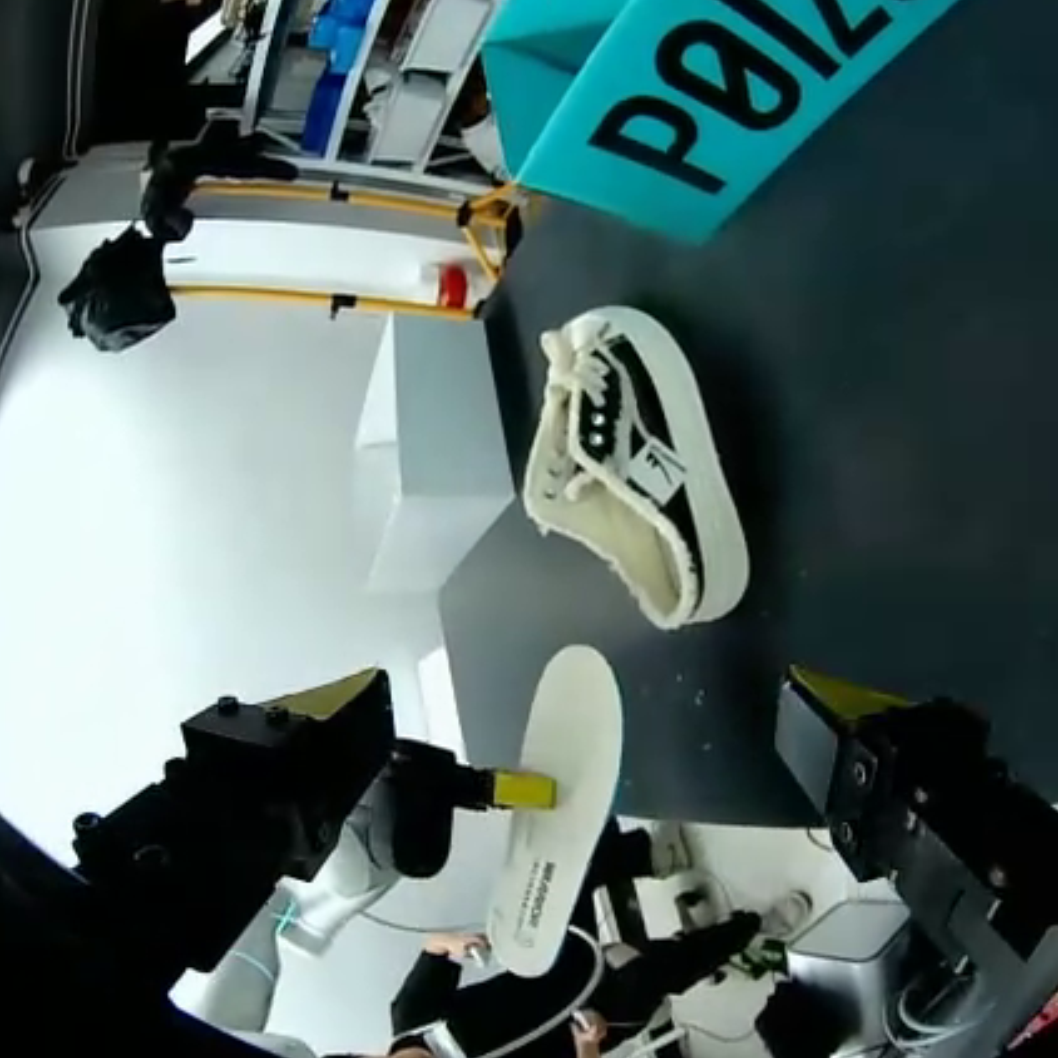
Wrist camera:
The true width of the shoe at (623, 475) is 139 mm.
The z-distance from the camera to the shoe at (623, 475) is 321 mm.
